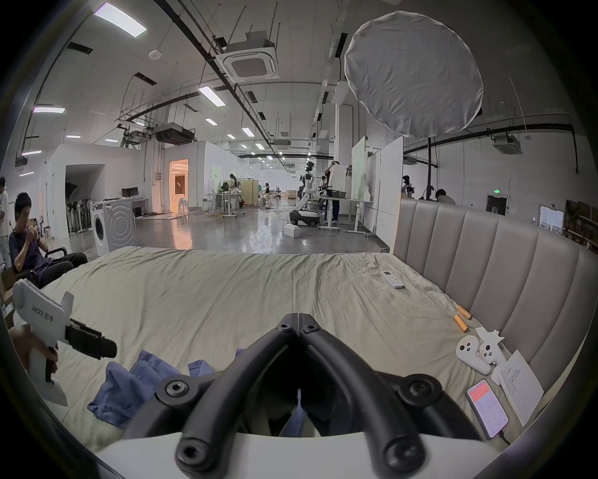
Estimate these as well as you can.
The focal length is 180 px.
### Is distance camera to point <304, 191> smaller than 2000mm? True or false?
false

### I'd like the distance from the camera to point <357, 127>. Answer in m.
5.144

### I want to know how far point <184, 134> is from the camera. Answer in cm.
517.2

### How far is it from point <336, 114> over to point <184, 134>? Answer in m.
5.802

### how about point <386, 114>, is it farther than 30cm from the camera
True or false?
true

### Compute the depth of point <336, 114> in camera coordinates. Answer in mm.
5160

